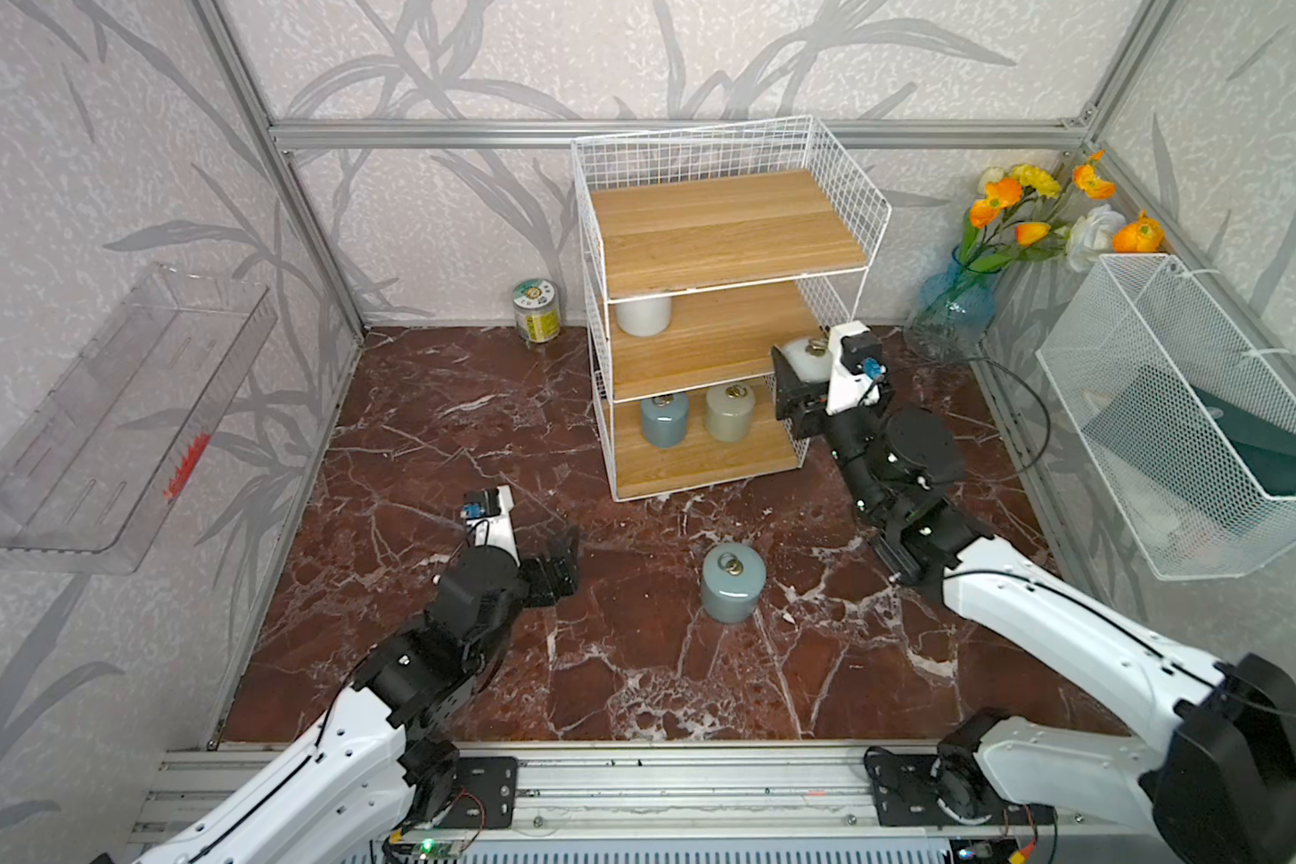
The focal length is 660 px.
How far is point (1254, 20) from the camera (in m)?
0.73
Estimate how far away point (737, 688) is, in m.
0.82
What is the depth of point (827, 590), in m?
0.91
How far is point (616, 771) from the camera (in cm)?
77.4
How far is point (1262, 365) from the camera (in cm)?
68.2
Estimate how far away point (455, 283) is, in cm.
120.5
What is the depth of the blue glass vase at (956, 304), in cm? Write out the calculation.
Endpoints: (928, 362), (985, 247)
Actual span: about 21.7 cm
Span in pixels = sqrt((985 - 928)^2 + (362 - 247)^2) = 128 px
Distance from the camera = focal length * actual span / span in pixels = 660 * 21.7 / 128 = 111.9 cm
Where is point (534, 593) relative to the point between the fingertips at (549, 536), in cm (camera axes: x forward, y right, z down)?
-9.3, -0.4, 4.1
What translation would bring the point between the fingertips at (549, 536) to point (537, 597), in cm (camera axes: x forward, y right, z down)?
-9.3, -0.1, 4.6
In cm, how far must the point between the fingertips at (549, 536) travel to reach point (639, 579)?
17.7
